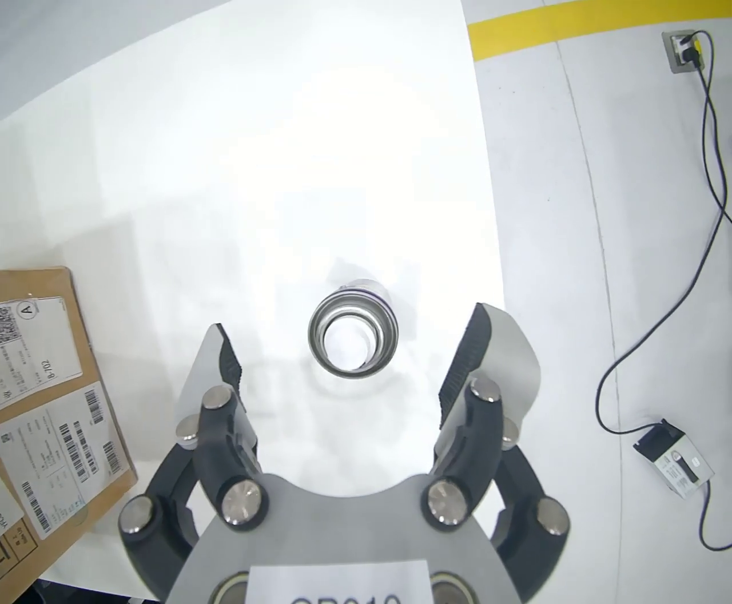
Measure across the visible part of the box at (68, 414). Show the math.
Physical size ≈ 24.1 cm
Edges: (68, 270), (68, 548)
Apparent size = 548 - 270 = 278 px
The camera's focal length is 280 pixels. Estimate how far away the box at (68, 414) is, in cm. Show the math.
Distance = focal length * physical size / apparent size = 280 * 24.1 / 278 = 24.3 cm
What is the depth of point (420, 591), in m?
0.057
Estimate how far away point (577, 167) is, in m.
0.710
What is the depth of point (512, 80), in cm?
69.2
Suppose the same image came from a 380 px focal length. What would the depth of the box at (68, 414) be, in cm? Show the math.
Distance = focal length * physical size / apparent size = 380 * 24.1 / 278 = 32.9 cm
